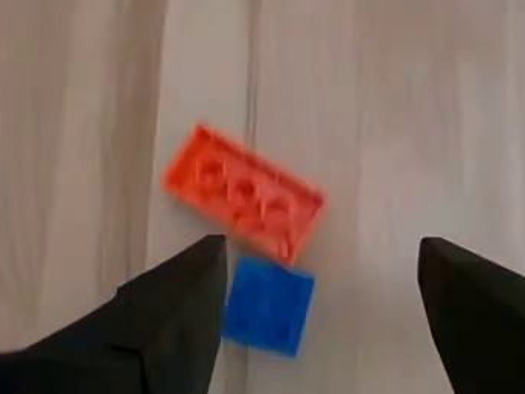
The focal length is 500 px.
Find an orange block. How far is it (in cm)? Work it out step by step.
Location: (225, 181)
Edges: (178, 156), (310, 232)
Size in pixels = √((310 − 178)² + (232 − 156)²) = 152 px
Actual size ≈ 6.4 cm
Distance = focal length × actual size / size in pixels = 500 × 6.4 / 152 = 21.1 cm
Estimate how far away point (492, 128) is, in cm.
22.5
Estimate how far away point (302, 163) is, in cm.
22.6
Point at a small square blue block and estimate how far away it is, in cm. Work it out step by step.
Location: (270, 300)
Edges: (257, 346), (279, 265)
Size in pixels = √((279 − 257)² + (346 − 265)²) = 84 px
Actual size ≈ 3.2 cm
Distance = focal length × actual size / size in pixels = 500 × 3.2 / 84 = 19.0 cm
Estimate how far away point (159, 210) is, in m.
0.23
